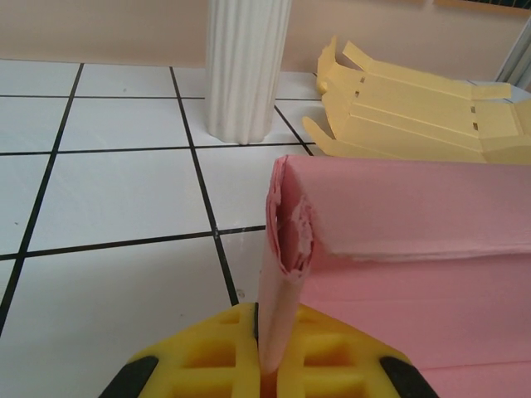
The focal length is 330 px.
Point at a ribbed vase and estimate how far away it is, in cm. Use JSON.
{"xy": [247, 29], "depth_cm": 22.4}
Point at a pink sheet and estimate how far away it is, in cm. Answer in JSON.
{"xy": [416, 248], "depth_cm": 5.4}
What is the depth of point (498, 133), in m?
0.371
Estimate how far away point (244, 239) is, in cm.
19.6
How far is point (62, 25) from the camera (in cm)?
38.2
